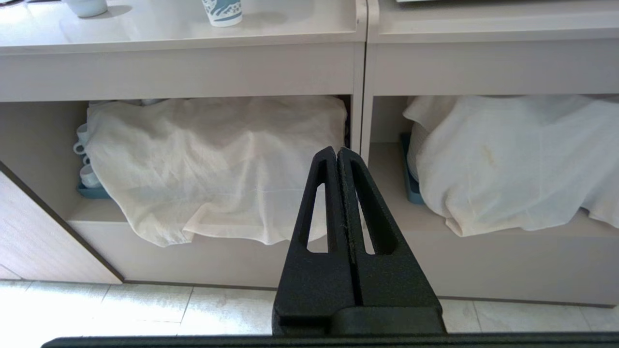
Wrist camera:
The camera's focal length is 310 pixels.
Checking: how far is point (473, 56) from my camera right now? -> 454 mm
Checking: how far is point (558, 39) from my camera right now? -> 427 mm
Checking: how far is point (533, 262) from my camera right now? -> 842 mm
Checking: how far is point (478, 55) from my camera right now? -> 452 mm
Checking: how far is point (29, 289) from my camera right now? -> 1175 mm
